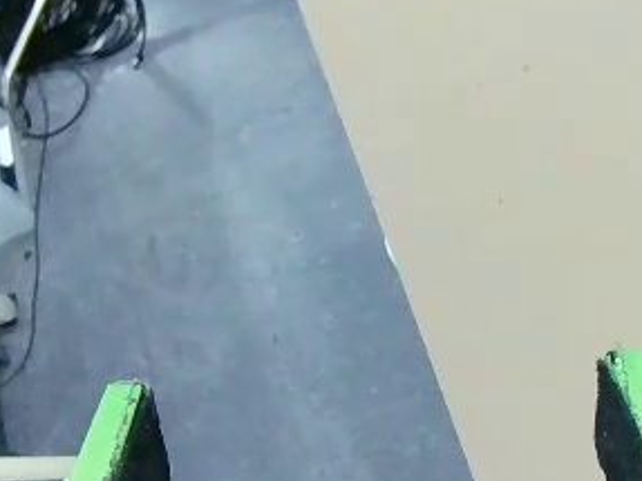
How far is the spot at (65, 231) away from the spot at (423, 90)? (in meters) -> Approx. 1.37 meters.
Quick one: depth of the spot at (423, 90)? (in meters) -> Approx. 0.54 meters.
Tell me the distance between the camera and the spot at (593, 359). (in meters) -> Approx. 0.46 meters.
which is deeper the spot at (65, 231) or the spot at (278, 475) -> The spot at (65, 231).
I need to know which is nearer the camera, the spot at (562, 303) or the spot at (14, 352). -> The spot at (562, 303).
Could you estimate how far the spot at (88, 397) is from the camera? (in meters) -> Approx. 1.61 meters.
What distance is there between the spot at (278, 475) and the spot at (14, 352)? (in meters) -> Approx. 0.68 meters.
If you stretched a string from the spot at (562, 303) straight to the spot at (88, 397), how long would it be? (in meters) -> Approx. 1.33 meters.
